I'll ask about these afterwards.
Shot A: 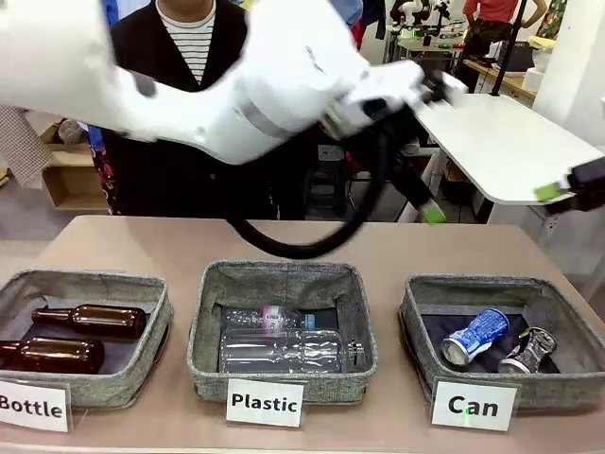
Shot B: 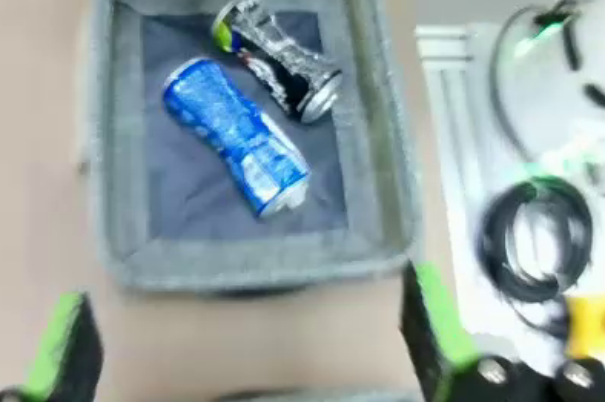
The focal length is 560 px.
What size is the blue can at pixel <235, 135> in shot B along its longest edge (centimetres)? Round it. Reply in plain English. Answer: 14 cm.
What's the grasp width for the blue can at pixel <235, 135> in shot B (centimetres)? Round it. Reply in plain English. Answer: Approximately 5 cm.
